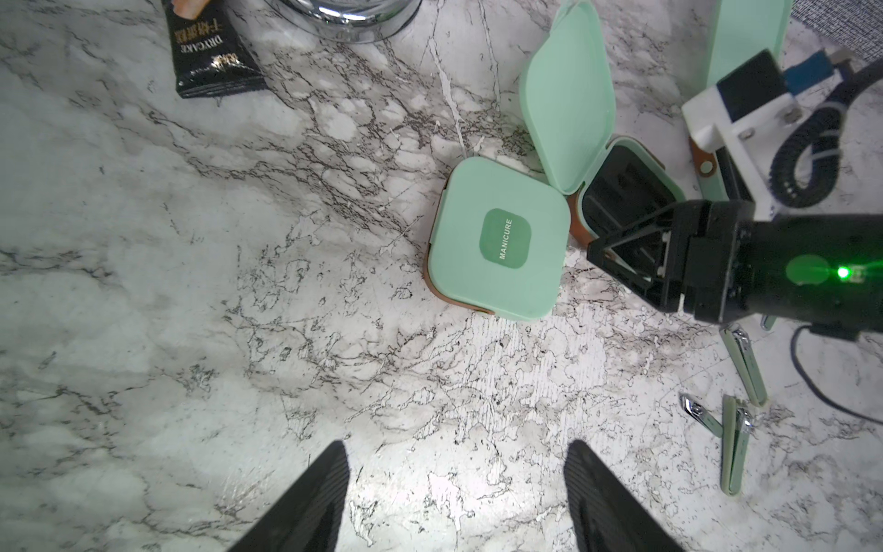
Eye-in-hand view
Checking the black packet near (x=210, y=58) against the open case near (x=622, y=192), the farther from the camera turns out to be the open case.
The real width of the closed case near (x=497, y=244) is roughly 10 centimetres.
From where the picture was taken, the closed case near (x=497, y=244) is about 23 centimetres away.
From the open case near (x=622, y=192) to the closed case near (x=497, y=244) it is 13 centimetres.
